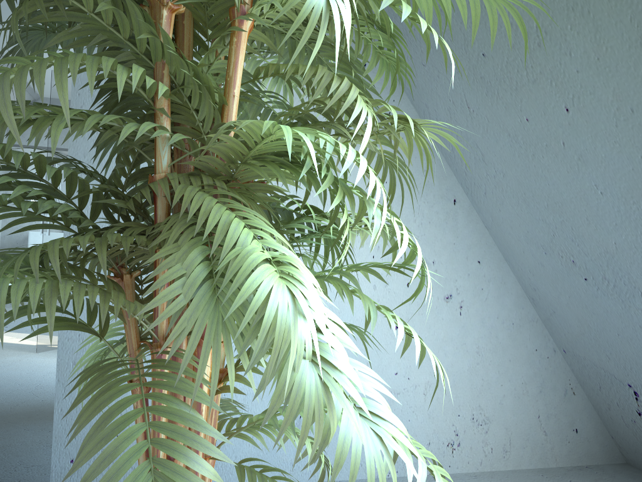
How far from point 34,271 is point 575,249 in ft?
5.28

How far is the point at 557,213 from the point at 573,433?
107 centimetres

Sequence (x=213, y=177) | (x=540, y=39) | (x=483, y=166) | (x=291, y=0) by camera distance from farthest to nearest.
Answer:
(x=483, y=166) → (x=540, y=39) → (x=213, y=177) → (x=291, y=0)

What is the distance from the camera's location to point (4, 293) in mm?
597

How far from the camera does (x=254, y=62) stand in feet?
3.95

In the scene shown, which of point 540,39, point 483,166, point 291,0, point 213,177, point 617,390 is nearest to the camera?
point 291,0

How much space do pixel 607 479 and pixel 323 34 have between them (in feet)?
7.34

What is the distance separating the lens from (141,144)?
87 cm

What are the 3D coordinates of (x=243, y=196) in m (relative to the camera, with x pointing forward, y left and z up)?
(0.78, 0.11, 0.06)

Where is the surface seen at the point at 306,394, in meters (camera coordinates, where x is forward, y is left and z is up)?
(0.56, 0.01, -0.15)

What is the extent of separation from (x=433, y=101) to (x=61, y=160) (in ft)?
4.72

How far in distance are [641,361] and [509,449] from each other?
0.65 meters

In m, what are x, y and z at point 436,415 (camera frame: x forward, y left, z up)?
(2.13, -0.44, -0.67)

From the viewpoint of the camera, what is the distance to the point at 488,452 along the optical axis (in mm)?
2186

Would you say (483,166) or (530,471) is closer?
(483,166)

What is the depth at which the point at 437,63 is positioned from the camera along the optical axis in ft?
5.95

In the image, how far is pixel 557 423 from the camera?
2.26 metres

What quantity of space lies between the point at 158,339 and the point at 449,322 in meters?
1.53

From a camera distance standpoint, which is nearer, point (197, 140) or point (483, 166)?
point (197, 140)

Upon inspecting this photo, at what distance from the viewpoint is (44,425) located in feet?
5.90

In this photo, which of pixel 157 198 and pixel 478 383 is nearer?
pixel 157 198

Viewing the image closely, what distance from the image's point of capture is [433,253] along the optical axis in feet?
6.98

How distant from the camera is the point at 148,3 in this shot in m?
0.80
